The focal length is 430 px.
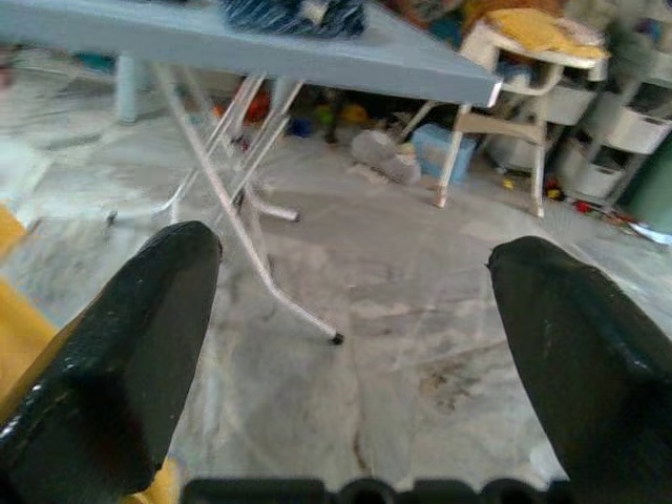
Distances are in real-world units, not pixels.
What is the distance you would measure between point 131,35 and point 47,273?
903 mm

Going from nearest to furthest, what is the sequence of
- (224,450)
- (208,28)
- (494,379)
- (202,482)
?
(202,482)
(208,28)
(224,450)
(494,379)

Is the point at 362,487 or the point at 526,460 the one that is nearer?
the point at 362,487

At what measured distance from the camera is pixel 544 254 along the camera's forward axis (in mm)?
87

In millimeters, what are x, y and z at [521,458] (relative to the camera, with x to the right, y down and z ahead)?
(430, 484, 984)

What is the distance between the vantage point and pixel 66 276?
1160 mm

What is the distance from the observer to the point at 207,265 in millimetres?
92

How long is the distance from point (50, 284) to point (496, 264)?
1291 millimetres

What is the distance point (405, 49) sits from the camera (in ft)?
2.28

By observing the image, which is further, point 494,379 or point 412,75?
point 494,379

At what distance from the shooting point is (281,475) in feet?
2.78

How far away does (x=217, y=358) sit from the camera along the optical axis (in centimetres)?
103.7

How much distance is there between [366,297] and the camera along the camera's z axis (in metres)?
1.29

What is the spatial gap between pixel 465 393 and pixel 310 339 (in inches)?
16.47

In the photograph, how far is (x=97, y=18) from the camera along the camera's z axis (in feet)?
1.55

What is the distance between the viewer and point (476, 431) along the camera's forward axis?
101.2cm

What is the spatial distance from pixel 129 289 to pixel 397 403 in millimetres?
1038

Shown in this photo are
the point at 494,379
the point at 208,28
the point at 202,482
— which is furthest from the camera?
the point at 494,379

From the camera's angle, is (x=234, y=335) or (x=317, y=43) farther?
(x=234, y=335)

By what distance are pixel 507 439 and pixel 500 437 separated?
0.02m

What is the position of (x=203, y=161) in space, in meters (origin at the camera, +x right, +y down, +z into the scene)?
(-0.248, -0.163, 0.820)

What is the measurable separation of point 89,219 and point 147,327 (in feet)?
4.93

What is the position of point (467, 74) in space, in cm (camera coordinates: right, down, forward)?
(19.9, -25.7, 63.9)
